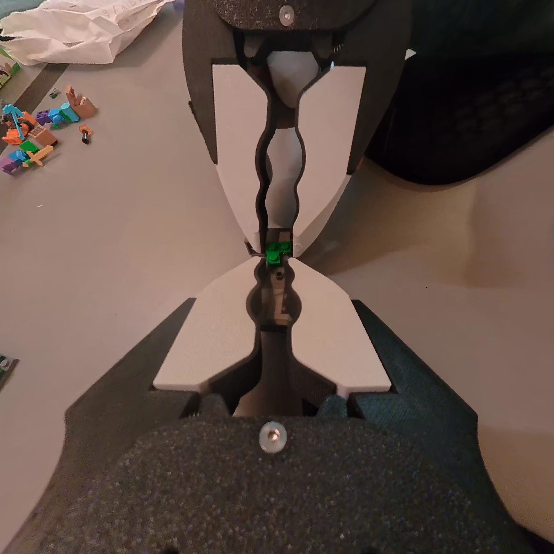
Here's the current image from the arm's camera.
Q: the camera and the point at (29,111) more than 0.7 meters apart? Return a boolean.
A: false
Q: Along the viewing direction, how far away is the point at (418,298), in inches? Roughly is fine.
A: It's roughly 6 inches from the lens.
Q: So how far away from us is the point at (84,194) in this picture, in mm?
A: The point at (84,194) sits about 232 millimeters away.
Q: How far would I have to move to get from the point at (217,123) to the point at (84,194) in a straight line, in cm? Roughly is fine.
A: About 20 centimeters apart.
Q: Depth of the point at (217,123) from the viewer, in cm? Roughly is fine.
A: Close to 11 centimeters.
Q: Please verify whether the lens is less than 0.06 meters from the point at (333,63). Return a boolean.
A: false
